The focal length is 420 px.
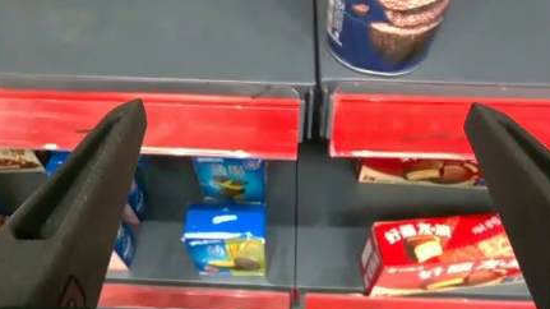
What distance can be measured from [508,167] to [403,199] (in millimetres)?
702

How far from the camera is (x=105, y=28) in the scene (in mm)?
298

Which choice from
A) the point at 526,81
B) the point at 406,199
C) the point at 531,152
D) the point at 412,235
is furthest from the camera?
the point at 406,199

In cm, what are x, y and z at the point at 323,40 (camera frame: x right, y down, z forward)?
(3.5, -8.1, 29.1)

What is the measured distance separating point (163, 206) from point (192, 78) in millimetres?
556

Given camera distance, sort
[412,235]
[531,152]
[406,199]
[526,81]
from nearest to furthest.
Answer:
[531,152], [526,81], [412,235], [406,199]

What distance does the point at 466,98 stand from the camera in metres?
0.27

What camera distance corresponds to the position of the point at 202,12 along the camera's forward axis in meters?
0.31

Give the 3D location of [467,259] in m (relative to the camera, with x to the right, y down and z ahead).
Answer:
(0.266, 0.145, 0.578)

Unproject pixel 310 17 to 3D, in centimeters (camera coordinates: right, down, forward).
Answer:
(2.7, -10.1, 30.2)

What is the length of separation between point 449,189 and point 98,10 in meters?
0.68

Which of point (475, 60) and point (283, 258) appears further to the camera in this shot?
point (283, 258)

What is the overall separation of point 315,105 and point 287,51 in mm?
42

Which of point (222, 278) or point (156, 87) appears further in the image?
point (222, 278)

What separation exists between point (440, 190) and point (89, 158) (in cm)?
77.3

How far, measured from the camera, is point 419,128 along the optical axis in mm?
274

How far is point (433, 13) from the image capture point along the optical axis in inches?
9.18

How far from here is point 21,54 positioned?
0.28 m

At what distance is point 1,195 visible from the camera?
0.79m

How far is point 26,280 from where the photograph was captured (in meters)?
0.07

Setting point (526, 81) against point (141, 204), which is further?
point (141, 204)

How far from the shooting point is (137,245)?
0.74 meters

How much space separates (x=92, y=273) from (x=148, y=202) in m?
0.73
